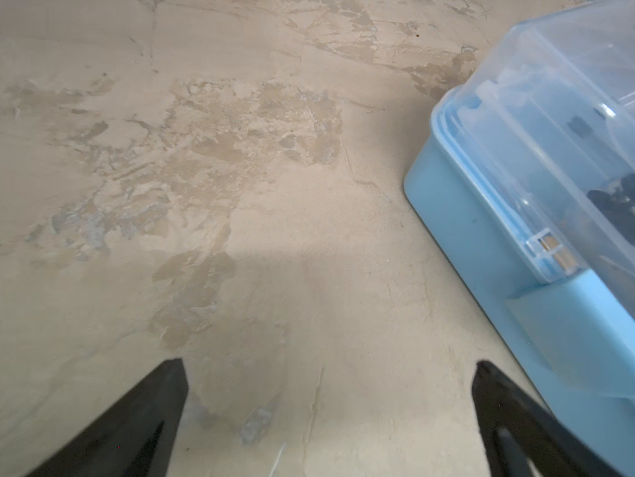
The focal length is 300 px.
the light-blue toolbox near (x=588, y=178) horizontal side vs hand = Right
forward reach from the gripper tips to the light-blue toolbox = 6.0 cm
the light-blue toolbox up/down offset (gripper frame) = Up by 4.0 cm
